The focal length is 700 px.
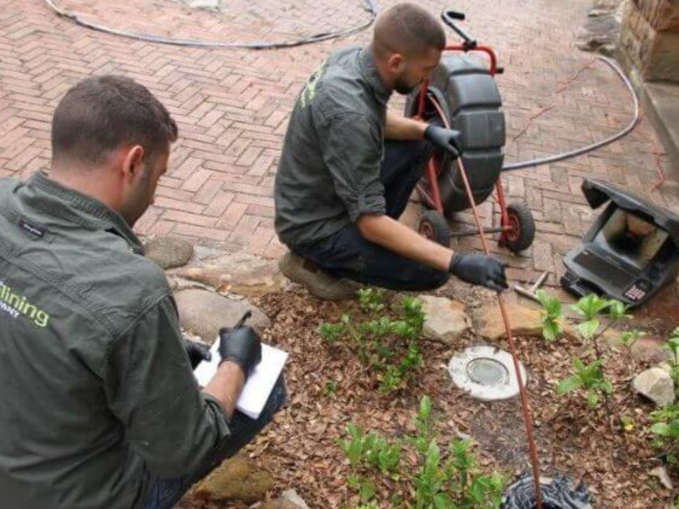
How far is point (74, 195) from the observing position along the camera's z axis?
1.51 metres

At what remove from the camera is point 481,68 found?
3.75 meters

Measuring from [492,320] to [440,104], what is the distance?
1229mm

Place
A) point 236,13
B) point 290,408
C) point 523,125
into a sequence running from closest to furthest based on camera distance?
point 290,408, point 523,125, point 236,13

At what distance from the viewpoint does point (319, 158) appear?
2926mm

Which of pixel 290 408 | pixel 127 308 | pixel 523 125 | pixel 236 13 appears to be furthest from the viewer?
pixel 236 13

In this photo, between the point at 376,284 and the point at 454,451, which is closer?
the point at 454,451

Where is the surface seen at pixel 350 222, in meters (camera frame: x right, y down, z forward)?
(0.05, -0.14, 3.03)

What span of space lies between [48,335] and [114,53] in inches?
197

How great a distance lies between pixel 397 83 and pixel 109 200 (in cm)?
159

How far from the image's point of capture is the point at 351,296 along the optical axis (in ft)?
10.9

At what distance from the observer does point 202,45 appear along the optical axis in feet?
20.5

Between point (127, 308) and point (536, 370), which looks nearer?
point (127, 308)

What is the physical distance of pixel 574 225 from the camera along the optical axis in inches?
168

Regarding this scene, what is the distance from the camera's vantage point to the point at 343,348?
3.00 metres

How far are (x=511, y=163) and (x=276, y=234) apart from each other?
6.86ft

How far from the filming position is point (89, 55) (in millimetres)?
5838

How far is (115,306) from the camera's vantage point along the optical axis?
55.2 inches

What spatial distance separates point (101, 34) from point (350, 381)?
4.69 m

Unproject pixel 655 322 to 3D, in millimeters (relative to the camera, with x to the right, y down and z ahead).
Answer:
(1617, 348, 3490)

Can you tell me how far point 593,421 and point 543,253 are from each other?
4.77 feet

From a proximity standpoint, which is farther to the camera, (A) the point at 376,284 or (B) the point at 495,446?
(A) the point at 376,284

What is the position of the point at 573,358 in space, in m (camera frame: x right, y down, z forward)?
(0.99, 0.44, 2.91)
